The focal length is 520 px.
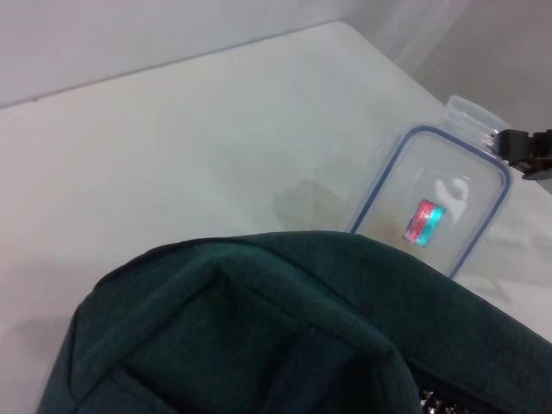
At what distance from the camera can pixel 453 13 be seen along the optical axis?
1.398m

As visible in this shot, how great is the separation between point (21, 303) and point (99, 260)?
0.175 feet

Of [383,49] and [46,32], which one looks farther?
[383,49]

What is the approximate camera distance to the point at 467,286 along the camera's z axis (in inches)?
19.80

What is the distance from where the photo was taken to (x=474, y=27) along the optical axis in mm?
1525

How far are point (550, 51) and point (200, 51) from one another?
1.280 metres

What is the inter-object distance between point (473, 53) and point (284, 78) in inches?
45.98

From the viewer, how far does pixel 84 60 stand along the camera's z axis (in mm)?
402

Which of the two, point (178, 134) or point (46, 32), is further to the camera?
point (178, 134)

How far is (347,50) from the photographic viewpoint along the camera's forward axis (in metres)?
0.721

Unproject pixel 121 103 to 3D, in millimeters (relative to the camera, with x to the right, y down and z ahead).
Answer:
(-124, -88, 436)

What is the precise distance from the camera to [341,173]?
20.66 inches

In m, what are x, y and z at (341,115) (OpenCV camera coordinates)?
(0.081, -0.108, 0.601)

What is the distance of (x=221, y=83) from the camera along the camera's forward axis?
52.5cm

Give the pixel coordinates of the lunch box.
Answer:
(431, 203)

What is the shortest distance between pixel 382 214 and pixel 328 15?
1.120ft

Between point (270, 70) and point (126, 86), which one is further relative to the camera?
point (270, 70)

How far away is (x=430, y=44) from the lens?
1497 mm
